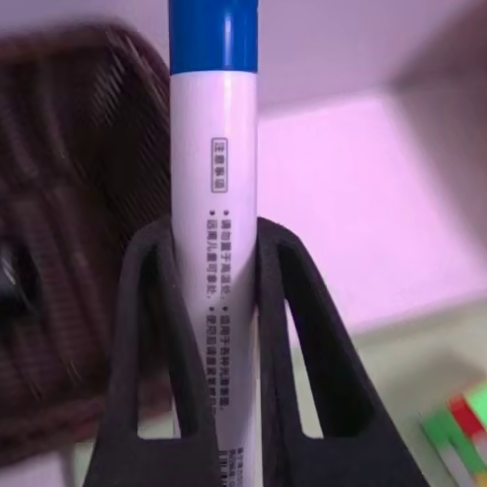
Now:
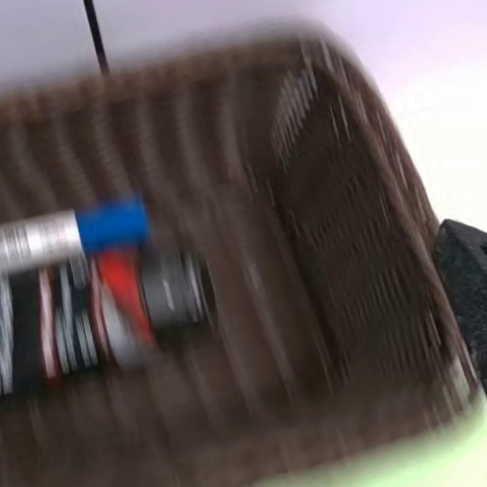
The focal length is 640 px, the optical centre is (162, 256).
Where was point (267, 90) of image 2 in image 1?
[81, 77]
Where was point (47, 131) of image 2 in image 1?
out of view
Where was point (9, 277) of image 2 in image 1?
out of view
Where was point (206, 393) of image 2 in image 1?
[30, 372]
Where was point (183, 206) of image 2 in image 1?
[11, 193]
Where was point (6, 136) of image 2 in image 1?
out of view
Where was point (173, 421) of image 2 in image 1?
out of view
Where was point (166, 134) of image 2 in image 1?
out of view
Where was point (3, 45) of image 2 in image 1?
out of view
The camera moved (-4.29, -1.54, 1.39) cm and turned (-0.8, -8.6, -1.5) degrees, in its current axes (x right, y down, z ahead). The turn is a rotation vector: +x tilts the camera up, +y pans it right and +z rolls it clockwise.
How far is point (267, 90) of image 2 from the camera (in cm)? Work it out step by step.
Same point in image 1: (81, 77)
Lens distortion: small
Corrected for the turn = (81, 77) rotated by (0.8, 8.6, 1.5) degrees = (182, 68)
Disparity in x = 182 - 267 = -85 px
Pixels from centre = 182 - 162 = 20 px
Depth = (focal length * move right - pixels from centre * move ahead) / disparity = (640 * (-4.29) - 20 * 1.39) / (-85) = (-2745.6 - 27.8) / (-85) = -2773.4 / (-85) = 32.6 cm
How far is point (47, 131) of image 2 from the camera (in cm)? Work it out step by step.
Same point in image 1: out of view, so can't triangulate
Depth by eye ≈ 31.5 cm
